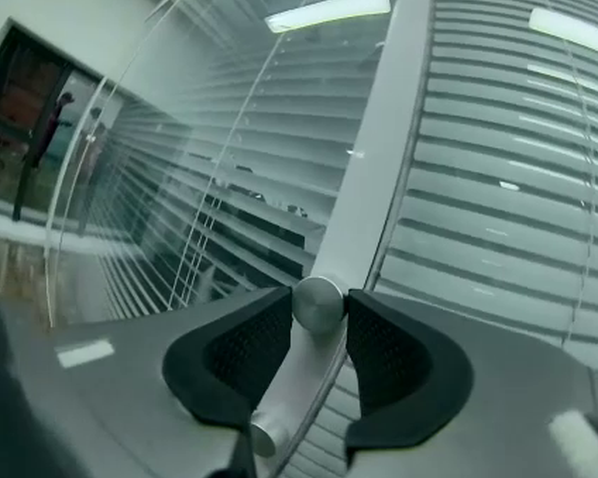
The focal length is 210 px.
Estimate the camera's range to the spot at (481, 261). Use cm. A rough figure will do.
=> Depth: 10cm.
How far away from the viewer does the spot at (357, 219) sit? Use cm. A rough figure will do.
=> Close to 12cm.
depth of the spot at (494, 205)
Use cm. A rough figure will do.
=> It's roughly 10cm from the lens.
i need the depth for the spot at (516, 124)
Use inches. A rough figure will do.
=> Its depth is about 3in.
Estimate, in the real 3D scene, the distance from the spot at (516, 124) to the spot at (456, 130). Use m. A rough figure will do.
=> 0.05m
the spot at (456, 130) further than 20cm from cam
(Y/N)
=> N
